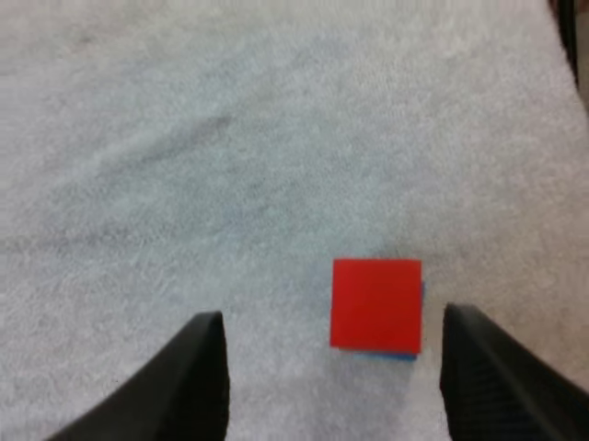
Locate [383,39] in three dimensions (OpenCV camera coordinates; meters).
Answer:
(0.051, -0.119, 0.352)

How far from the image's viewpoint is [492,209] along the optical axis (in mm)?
317

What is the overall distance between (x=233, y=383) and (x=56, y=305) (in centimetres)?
12.3

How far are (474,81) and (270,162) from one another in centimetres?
13.1

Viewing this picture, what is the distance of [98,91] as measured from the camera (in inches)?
15.00

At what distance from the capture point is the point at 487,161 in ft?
1.063

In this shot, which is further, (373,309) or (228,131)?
(228,131)

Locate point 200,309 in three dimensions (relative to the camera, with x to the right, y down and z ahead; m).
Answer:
(-0.060, 0.048, 0.333)

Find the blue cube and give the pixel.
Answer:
(395, 356)

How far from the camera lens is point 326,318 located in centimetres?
32.0

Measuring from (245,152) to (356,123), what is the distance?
7.1 centimetres

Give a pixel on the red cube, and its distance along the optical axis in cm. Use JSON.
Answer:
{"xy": [376, 305], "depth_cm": 24.2}

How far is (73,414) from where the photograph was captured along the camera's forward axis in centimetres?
33.2

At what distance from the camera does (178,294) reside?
1.109ft

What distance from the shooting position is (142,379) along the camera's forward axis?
92 millimetres

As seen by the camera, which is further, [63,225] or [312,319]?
[63,225]

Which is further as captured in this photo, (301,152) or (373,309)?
(301,152)

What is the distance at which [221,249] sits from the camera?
0.340 meters
